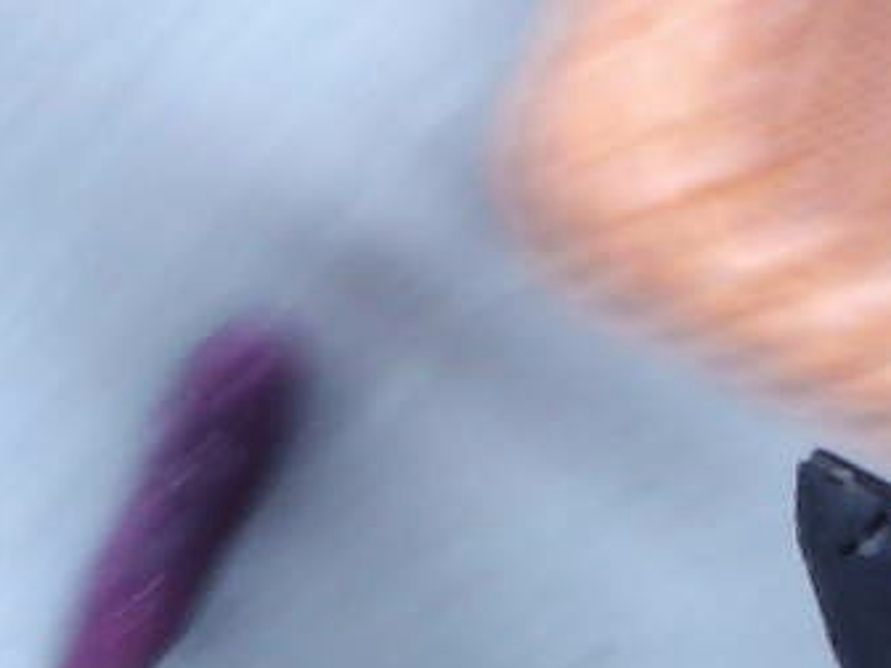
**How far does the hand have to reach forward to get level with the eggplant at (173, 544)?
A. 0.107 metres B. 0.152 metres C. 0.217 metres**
C

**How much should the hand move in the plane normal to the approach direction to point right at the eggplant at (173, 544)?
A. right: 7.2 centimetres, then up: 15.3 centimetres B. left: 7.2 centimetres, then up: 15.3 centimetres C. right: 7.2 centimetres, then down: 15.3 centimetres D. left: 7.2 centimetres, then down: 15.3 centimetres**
D

